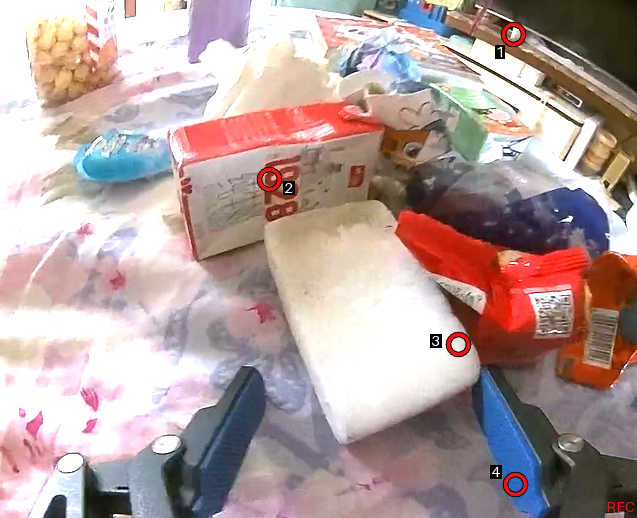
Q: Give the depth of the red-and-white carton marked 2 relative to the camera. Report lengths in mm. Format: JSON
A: {"answer_mm": 162}
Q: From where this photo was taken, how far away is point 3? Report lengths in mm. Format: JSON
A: {"answer_mm": 123}
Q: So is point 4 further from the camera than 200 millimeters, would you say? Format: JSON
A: {"answer": false}
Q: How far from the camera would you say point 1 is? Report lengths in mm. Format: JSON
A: {"answer_mm": 1095}
